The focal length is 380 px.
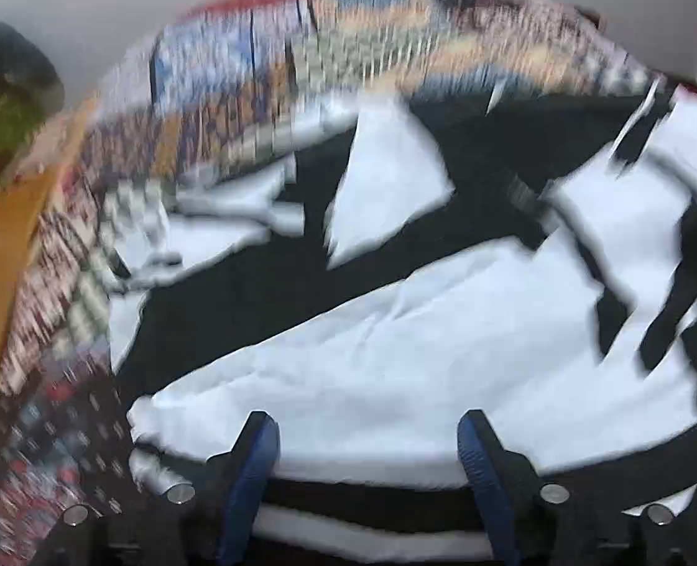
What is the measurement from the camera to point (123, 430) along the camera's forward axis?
15.2cm

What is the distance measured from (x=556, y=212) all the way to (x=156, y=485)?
0.20m

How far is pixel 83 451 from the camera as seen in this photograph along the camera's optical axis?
15.1 cm

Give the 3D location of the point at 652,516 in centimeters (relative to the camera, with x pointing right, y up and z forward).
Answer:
(6.6, -4.9, 5.1)

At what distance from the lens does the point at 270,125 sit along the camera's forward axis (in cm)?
30.1

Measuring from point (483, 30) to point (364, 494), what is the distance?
1.668 ft

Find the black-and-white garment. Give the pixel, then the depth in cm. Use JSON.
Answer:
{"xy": [428, 322], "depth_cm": 13.3}

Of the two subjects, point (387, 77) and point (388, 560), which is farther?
point (387, 77)

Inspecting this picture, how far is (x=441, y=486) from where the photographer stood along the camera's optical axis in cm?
10.9

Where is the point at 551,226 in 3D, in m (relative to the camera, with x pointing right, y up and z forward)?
(0.082, 0.025, 0.139)

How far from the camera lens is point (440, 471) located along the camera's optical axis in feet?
0.37

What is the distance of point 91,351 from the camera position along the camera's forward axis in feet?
0.64

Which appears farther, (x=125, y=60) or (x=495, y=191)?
(x=125, y=60)

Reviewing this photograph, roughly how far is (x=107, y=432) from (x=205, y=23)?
515 mm

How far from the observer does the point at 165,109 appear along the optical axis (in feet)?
1.24

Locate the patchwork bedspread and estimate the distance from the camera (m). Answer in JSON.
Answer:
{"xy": [266, 67], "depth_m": 0.361}

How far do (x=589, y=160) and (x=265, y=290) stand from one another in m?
0.16

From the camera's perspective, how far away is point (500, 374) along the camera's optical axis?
0.12m

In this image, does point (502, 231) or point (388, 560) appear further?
point (502, 231)
